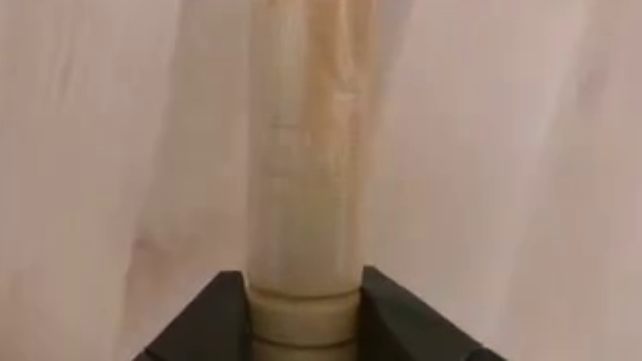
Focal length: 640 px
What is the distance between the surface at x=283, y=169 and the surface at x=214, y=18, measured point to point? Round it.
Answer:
My estimate is 7 cm.
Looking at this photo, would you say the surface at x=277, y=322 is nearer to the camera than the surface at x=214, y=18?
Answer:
Yes.
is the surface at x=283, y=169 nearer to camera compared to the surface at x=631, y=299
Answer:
Yes.
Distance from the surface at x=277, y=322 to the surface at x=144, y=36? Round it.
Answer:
They're about 9 cm apart.
